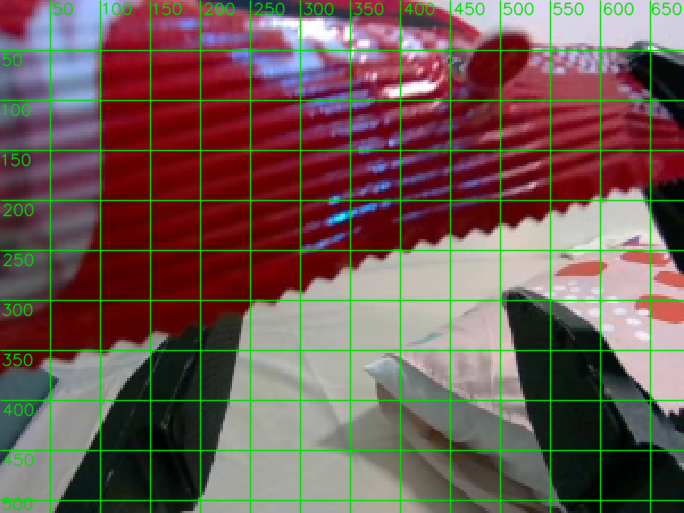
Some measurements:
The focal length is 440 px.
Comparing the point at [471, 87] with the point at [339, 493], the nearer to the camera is the point at [471, 87].
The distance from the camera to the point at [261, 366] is 0.776 m.
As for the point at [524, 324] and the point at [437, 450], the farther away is the point at [437, 450].
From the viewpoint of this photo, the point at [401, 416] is 0.477 m away.
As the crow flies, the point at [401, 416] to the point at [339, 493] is 0.111 m.
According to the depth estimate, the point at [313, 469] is 0.520 m from the camera.
